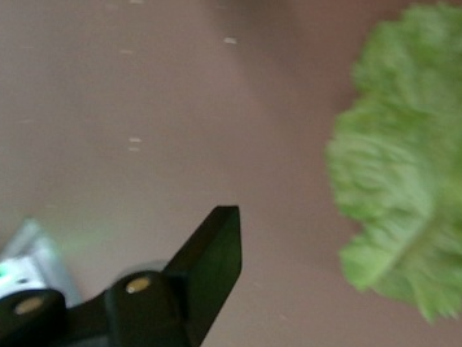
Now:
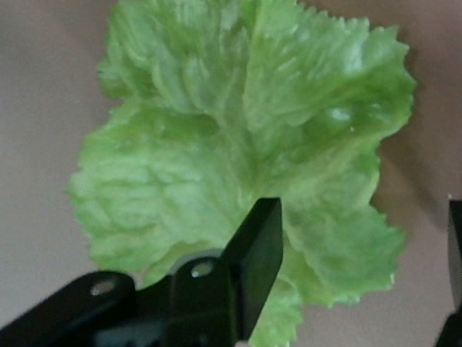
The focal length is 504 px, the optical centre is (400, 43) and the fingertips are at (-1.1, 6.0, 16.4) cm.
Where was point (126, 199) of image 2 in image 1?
[364, 166]
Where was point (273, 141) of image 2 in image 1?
out of view
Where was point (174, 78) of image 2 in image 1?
[413, 83]
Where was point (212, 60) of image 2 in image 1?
[444, 74]
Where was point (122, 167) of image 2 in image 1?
[362, 142]
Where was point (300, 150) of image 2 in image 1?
out of view
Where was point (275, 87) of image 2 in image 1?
out of view
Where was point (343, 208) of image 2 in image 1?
out of view
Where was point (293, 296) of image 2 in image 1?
out of view
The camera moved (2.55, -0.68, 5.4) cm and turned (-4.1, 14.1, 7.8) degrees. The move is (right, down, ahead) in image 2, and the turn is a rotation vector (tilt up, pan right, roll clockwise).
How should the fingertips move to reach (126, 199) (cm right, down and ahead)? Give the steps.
Match in image 1: (364, 166)
Lens distortion: small
With the camera's turn undone = (364, 166) rotated by (4.1, -14.1, -7.8) degrees = (252, 145)
Shift in x = 252 − 126 = 126 px
Pixels from centre = 252 − 400 = -148 px
Depth = (focal length × move right − pixels from centre × move ahead) ÷ shift = (504 × 2.55 − (-148) × 5.4) ÷ 126 = (1285.2 − (-799.2)) ÷ 126 = 2084.4 ÷ 126 = 16.5 cm
Right of the camera = (x − centre x) × depth ÷ focal length = (126 − 400) × 16.5 ÷ 504 = -9.0 cm
Down from the camera = (y − centre y) × depth ÷ focal length = (199 − 43) × 16.5 ÷ 504 = 5.1 cm
Offset = (right, down, depth) − fingertips = (-9.0, 5.1, 16.5) − (-1.1, 6.0, 16.4) = (-7.9, -0.9, 0.1) cm
Between the fingers? no
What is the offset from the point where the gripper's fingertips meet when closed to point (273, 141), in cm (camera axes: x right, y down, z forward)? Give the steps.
Match in image 1: out of view, so can't triangulate
Estimated depth ≈ 15.8 cm
Right of the camera = (x − centre x) × depth ÷ focal length = (273 − 400) × 15.8 ÷ 504 = -4.0 cm
Down from the camera = (y − centre y) × depth ÷ focal length = (141 − 43) × 15.8 ÷ 504 = 3.1 cm
Offset = (right, down, depth) − fingertips = (-4.0, 3.1, 15.8) − (-1.1, 6.0, 16.4) = (-2.9, -2.9, -0.6) cm
Between the fingers? no
